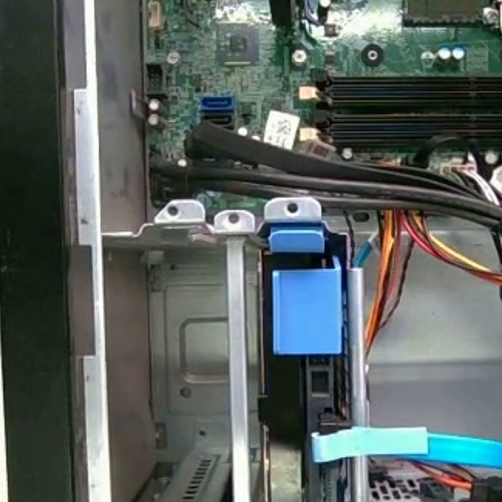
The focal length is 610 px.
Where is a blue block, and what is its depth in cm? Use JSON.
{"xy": [306, 292], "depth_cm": 18.7}
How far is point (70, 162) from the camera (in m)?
0.170
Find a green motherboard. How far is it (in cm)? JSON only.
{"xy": [217, 44], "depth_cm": 32.0}
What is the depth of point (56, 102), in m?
0.165
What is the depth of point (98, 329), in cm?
17.5
